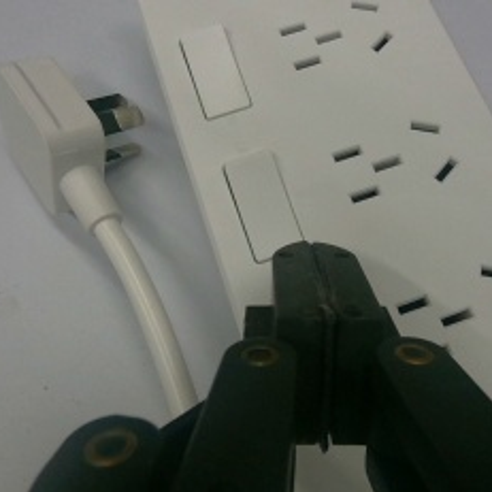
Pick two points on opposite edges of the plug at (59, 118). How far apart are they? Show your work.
Physical span: about 3.8 cm
Edge pixels: (13, 62), (103, 173)
Span in pixels = sqrt((103 - 13)^2 + (173 - 62)^2) = 143 px
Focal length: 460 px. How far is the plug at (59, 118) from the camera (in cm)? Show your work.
Depth = focal length * physical span / span in pixels = 460 * 3.8 / 143 = 12.2 cm
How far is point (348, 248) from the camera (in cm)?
11.8
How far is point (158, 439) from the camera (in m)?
0.06
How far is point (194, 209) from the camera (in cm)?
15.1
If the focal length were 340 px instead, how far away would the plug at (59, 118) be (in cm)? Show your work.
Depth = focal length * physical span / span in pixels = 340 * 3.8 / 143 = 9.0 cm
